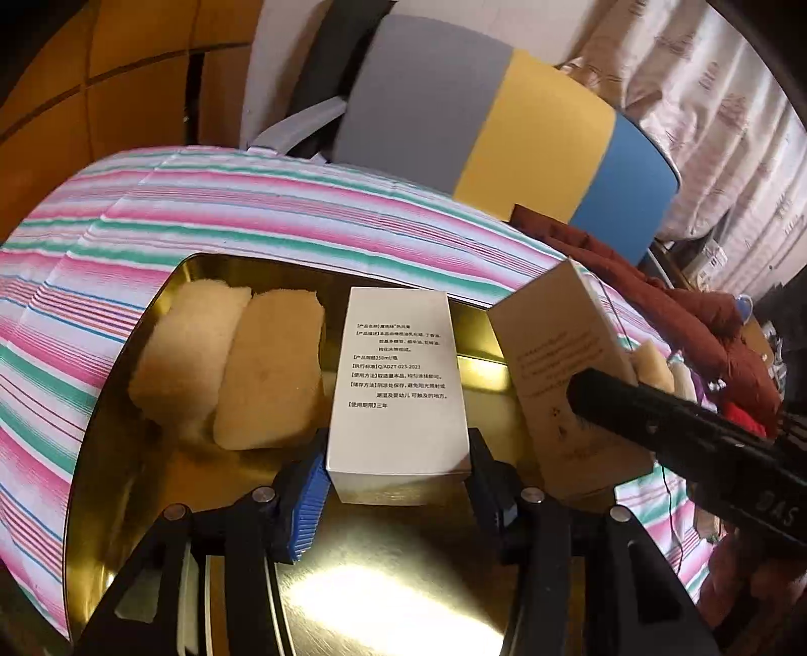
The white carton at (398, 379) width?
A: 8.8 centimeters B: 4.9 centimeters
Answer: B: 4.9 centimeters
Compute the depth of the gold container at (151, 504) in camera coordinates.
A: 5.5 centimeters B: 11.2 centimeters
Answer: B: 11.2 centimeters
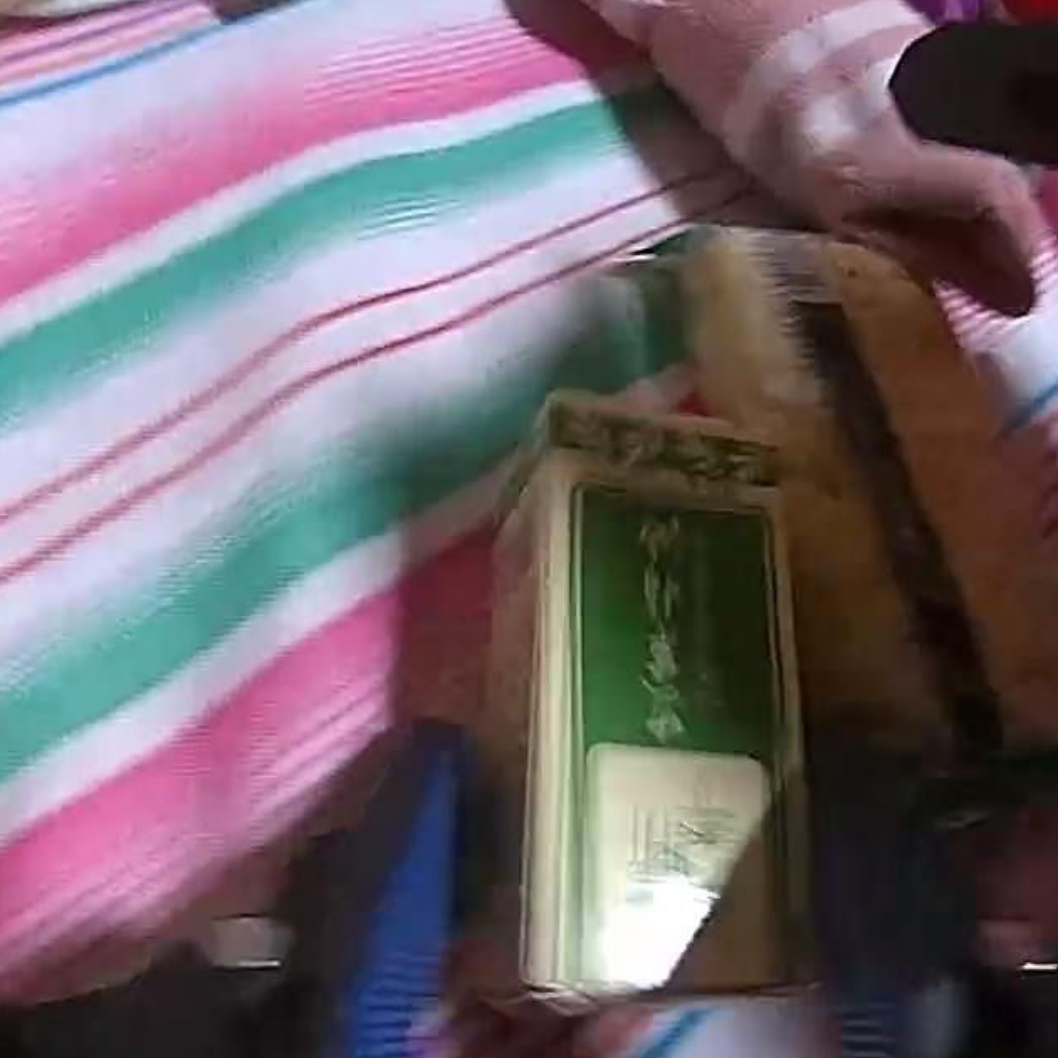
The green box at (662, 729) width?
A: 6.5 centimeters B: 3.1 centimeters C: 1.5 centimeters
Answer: B: 3.1 centimeters
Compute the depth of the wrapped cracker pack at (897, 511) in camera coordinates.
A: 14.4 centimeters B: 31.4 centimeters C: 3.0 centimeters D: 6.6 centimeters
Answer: A: 14.4 centimeters
